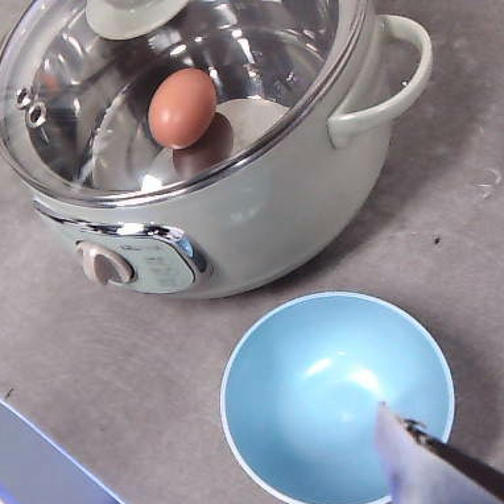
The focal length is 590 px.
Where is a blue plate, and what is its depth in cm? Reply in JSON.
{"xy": [309, 375], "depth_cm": 36.7}
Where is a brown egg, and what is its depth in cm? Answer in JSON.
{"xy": [181, 115], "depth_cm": 39.8}
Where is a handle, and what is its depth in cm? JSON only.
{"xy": [345, 124], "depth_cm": 30.6}
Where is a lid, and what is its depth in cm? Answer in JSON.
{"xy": [71, 89], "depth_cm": 41.2}
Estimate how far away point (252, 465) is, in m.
0.32
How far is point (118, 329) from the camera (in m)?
0.45
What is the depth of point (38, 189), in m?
0.36
